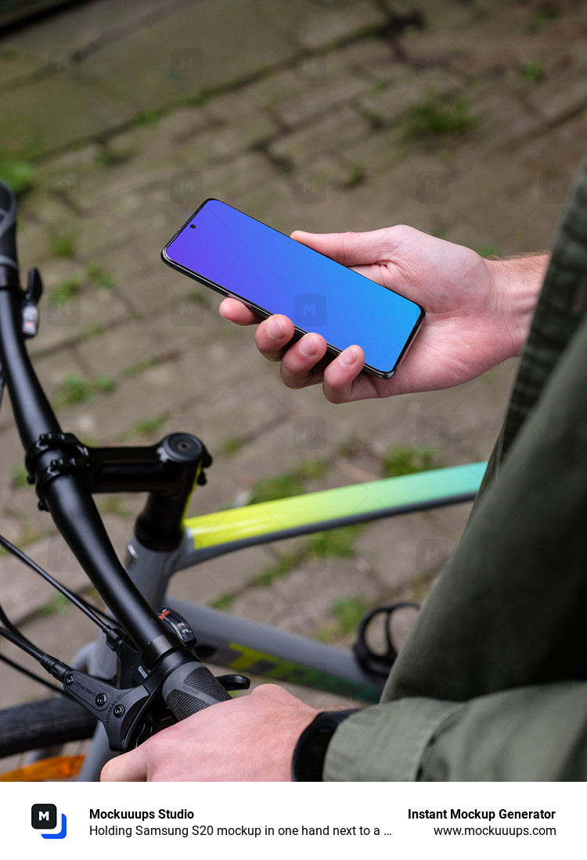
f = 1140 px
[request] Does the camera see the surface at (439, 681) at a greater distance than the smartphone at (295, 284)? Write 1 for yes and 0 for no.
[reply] 0
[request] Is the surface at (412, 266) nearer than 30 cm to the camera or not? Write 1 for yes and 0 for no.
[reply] 0
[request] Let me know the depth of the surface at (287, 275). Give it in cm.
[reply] approximately 63.4 cm
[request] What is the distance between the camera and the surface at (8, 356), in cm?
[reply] approximately 58.2 cm
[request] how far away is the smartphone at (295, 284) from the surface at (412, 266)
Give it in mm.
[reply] approximately 94 mm
